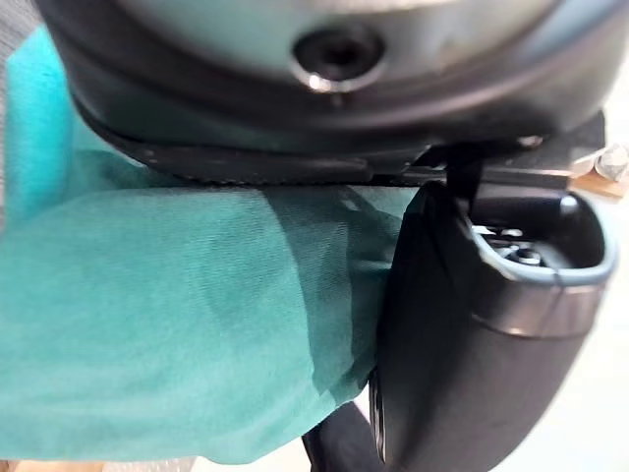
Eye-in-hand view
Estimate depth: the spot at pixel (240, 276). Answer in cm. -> 7.1
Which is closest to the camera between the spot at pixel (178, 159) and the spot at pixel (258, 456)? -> spot at pixel (178, 159)
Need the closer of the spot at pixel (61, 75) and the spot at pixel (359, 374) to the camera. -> spot at pixel (61, 75)
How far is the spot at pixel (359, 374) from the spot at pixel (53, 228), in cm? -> 8.9
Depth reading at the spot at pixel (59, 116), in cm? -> 6.9
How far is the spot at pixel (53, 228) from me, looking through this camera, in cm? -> 6.2
